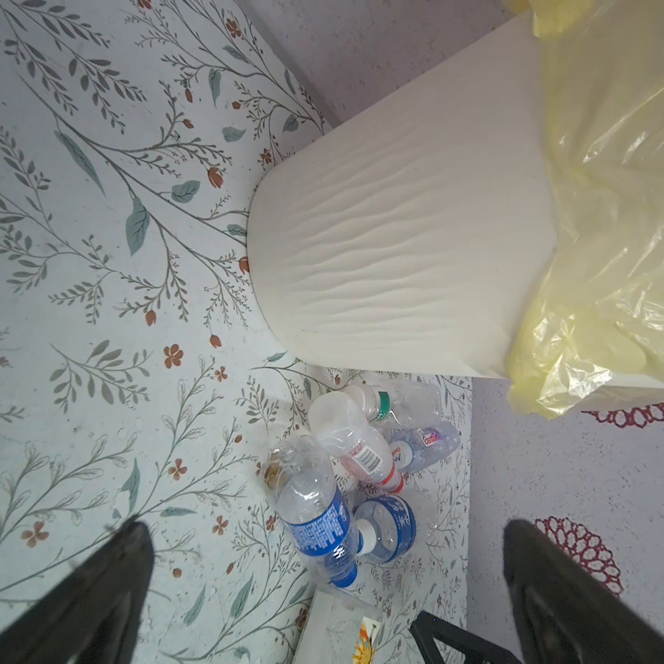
What's the approach distance from the fingertips to the blue-capped bottle at (306, 501)? Reply in plain English.
Answer: The approach-axis offset between the TCP and the blue-capped bottle at (306, 501) is 0.156 m.
How big is the sideways gap from the hand to the blue-capped bottle at (306, 501), and which way? Reply in plain English.
Answer: The left/right gap between the gripper fingers and the blue-capped bottle at (306, 501) measures 0.019 m to the left.
Still short of the yellow bag at (620, 307) after the jaws advance 0.19 m straight ahead?
Answer: No
left/right + up/down from the tool axis to the yellow bag at (620, 307)
Reply in plain English.
Answer: The planar move that aligns the end effector with the yellow bag at (620, 307) is 0.145 m to the right and 0.014 m up.
